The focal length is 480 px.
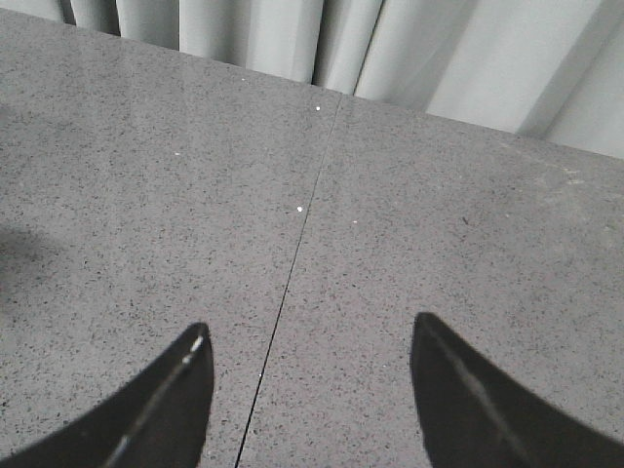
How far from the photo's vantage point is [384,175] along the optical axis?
1.820 feet

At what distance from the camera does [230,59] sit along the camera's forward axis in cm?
68.0

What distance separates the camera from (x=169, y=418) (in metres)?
0.080

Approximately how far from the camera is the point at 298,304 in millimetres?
420

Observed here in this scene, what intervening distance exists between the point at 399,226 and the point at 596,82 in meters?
0.362

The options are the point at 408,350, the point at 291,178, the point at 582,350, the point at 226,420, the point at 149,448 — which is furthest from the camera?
the point at 291,178

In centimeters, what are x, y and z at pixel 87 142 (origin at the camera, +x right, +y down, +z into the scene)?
(-23.6, -8.5, 51.5)

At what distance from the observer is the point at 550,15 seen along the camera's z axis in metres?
0.550

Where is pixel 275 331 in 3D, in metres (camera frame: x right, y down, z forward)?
(-0.028, 0.091, 0.399)

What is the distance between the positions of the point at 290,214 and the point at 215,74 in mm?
261

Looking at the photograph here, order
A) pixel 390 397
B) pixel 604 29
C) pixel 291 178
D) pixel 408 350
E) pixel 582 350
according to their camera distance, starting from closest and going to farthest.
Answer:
1. pixel 390 397
2. pixel 408 350
3. pixel 582 350
4. pixel 291 178
5. pixel 604 29

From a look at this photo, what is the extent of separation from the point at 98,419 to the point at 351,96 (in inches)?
24.43

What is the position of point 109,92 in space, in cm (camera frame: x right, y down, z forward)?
(-23.8, -15.6, 57.8)

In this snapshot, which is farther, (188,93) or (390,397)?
(188,93)

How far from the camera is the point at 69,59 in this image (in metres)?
0.609

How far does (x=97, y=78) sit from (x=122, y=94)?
43mm

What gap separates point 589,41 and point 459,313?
14.74 inches

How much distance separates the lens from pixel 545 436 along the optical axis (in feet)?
0.215

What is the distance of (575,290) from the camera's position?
0.482 meters

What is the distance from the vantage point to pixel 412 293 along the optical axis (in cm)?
44.7

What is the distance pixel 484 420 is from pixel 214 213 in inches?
16.65

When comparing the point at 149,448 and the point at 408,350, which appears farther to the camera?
the point at 408,350

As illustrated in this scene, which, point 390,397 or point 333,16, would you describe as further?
point 333,16
